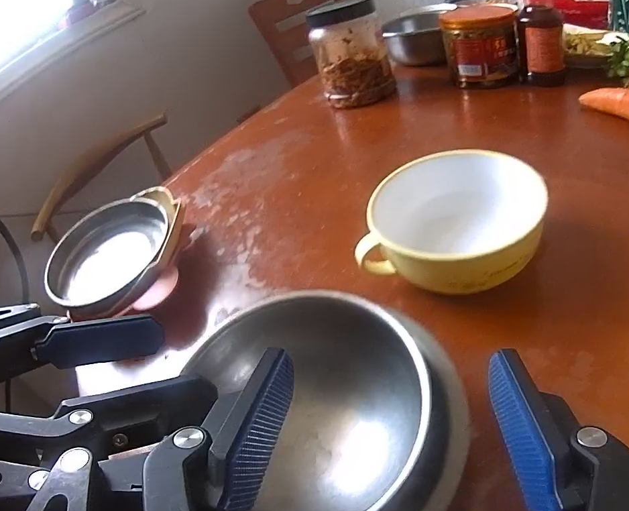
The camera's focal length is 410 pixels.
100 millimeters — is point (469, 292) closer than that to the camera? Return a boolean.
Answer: False
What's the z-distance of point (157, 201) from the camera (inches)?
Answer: ~15.3 inches
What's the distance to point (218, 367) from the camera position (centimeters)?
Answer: ~19.7 centimeters
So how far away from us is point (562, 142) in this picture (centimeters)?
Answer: ~32.9 centimeters
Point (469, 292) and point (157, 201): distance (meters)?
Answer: ~0.304 meters
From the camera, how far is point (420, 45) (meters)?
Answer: ~0.549 meters
